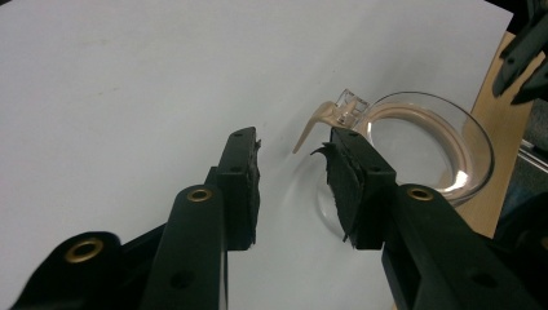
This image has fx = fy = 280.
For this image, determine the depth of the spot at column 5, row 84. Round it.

It's about 0.27 m away.

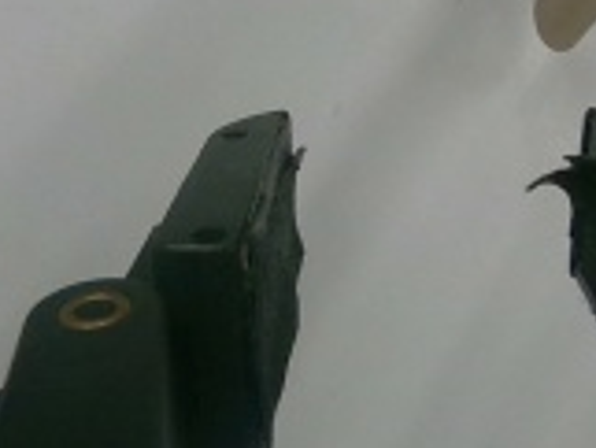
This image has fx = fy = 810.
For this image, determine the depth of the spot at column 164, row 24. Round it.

It's about 0.21 m away.

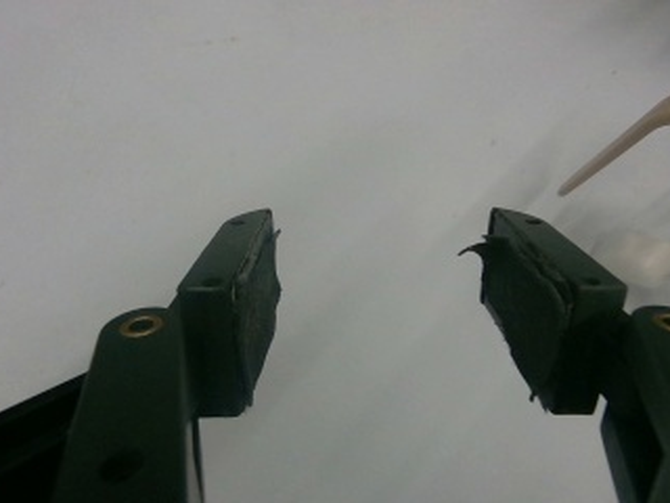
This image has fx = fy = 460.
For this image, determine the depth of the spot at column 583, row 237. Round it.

It's about 0.23 m away.

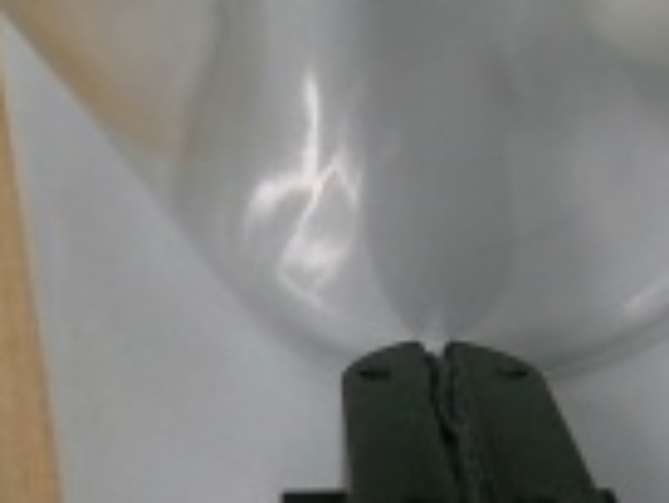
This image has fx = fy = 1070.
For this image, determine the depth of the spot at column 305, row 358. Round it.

It's about 0.12 m away.

